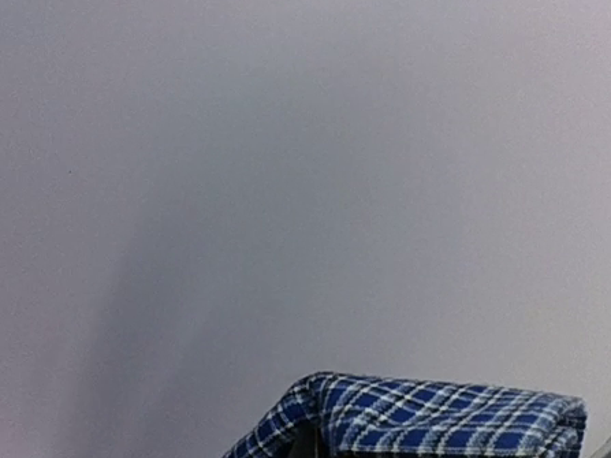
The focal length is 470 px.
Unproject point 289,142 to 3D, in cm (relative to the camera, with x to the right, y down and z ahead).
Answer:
(-0.8, -4.4, 24.0)

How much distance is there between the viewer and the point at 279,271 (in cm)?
26.7

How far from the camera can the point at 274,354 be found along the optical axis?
29.0 cm

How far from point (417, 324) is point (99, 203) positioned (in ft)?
0.67

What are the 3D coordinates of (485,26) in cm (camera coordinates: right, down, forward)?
(9.5, -10.6, 22.0)

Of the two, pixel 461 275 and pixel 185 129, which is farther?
pixel 461 275

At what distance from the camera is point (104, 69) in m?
0.22

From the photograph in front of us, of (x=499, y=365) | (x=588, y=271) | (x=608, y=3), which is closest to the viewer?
(x=608, y=3)

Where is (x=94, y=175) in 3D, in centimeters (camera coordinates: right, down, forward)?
(-11.5, -2.8, 23.9)

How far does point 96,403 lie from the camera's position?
0.30m

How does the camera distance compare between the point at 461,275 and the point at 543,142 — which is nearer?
the point at 543,142

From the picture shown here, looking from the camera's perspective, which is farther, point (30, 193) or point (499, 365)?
point (499, 365)

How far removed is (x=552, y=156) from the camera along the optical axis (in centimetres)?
25.1

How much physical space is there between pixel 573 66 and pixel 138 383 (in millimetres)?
338

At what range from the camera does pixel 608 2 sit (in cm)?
21.5

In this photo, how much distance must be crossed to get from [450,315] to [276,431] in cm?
21.4

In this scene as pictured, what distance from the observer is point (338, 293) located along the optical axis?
275 millimetres

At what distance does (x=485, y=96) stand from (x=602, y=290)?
0.574 feet

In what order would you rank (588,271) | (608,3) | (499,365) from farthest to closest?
(499,365), (588,271), (608,3)

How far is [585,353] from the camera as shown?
0.32 meters

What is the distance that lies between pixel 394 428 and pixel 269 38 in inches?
7.59

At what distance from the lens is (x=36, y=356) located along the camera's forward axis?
28.3 cm

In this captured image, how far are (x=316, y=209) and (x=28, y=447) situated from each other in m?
0.31
